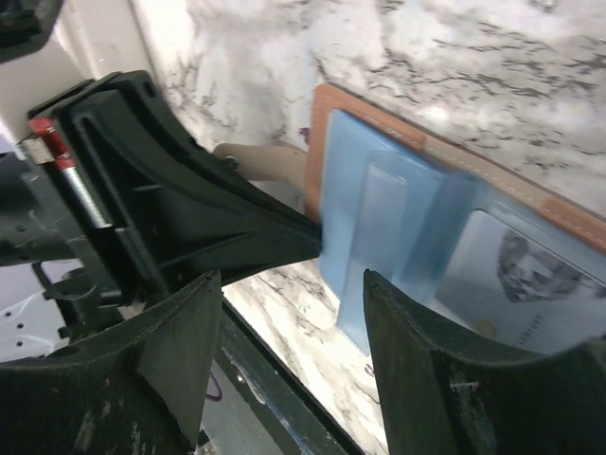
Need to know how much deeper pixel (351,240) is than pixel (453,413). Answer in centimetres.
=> 11.2 centimeters
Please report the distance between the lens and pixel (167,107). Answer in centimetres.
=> 17.9 centimeters
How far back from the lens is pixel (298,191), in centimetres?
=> 21.2 centimeters
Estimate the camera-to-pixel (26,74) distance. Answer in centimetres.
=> 14.0 centimeters
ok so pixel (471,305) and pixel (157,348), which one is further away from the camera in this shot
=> pixel (471,305)
